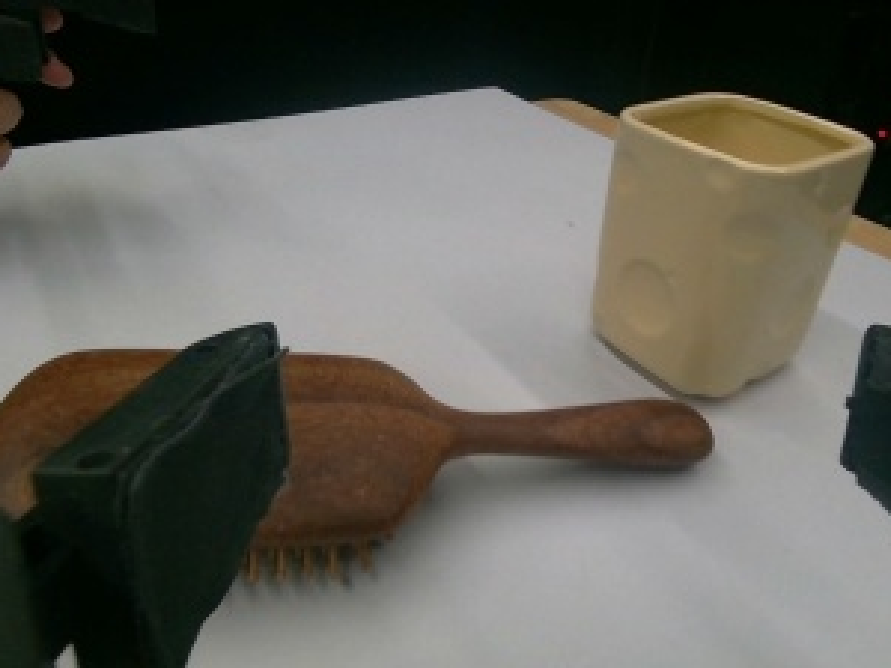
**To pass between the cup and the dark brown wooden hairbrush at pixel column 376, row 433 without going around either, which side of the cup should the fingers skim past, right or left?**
Left.

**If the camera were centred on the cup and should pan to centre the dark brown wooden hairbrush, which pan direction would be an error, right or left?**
Right.

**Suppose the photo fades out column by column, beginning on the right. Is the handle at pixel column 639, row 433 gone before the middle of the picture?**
Yes.

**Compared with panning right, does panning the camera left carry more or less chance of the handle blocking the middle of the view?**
Less.

